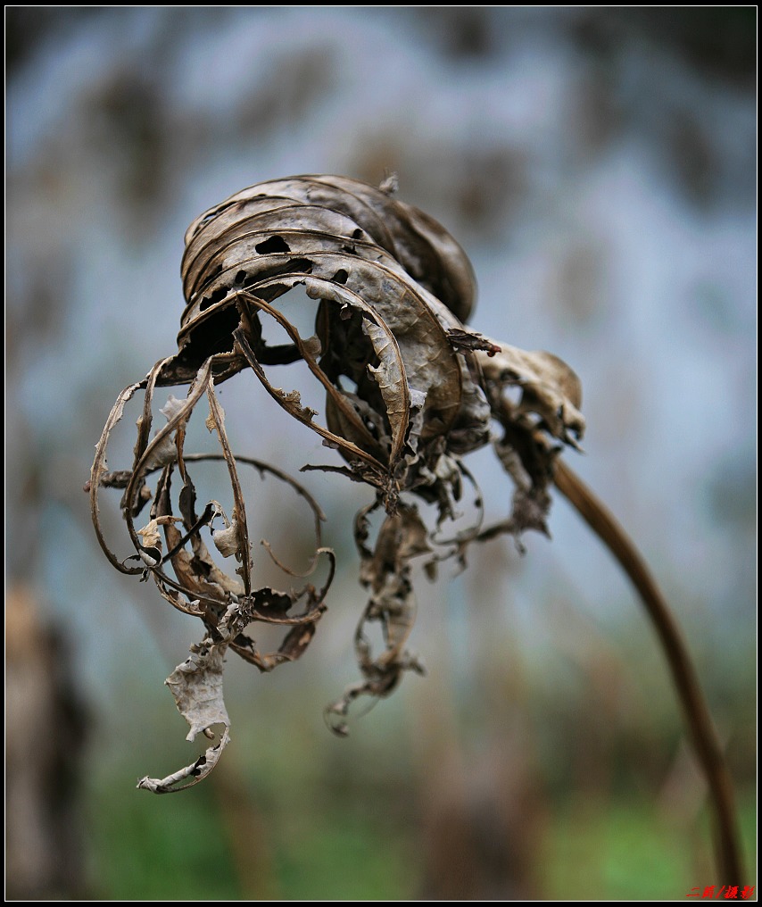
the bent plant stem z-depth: 11.0 inches
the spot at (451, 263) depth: 8.8 inches
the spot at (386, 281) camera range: 7.9 inches
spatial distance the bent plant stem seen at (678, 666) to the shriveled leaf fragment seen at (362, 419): 5.1 inches
